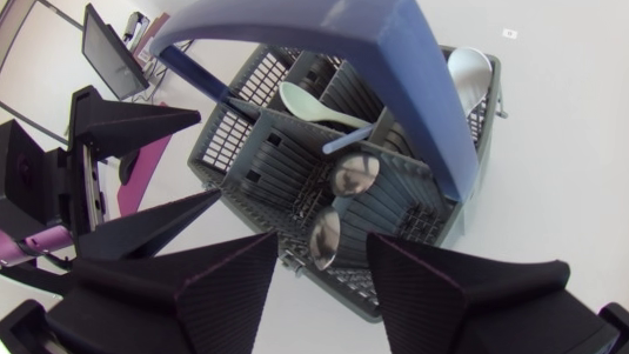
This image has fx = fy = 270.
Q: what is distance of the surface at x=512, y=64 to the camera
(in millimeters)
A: The surface at x=512, y=64 sits about 208 millimeters away.
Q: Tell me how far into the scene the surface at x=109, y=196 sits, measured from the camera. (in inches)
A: It's about 30.7 inches away.
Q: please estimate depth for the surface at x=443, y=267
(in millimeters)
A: Looks like 65 millimeters.
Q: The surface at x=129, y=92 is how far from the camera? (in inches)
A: Roughly 33.1 inches.
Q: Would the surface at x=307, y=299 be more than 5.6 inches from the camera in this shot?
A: yes
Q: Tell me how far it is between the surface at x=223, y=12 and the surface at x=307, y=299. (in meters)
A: Estimated: 0.255 meters.
